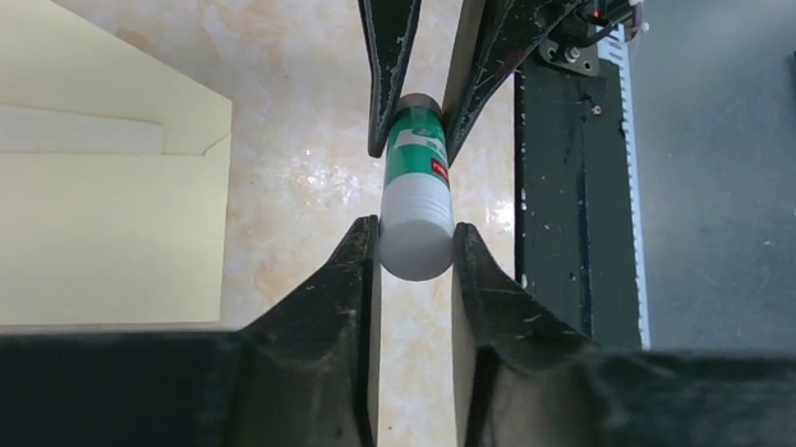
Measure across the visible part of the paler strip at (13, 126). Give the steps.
Real span ≈ 2.3 cm
Edges: (10, 150), (16, 106)
Span in pixels = √((16 − 10)² + (150 − 106)²) = 44 px
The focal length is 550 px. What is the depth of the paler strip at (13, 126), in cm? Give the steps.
Depth = focal length × real span / span in pixels = 550 × 2.3 / 44 = 28.8 cm
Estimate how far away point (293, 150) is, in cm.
34.8
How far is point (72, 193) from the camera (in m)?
0.28
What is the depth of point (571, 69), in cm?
48.0
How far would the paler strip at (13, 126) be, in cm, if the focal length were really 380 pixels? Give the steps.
Depth = focal length × real span / span in pixels = 380 × 2.3 / 44 = 19.9 cm
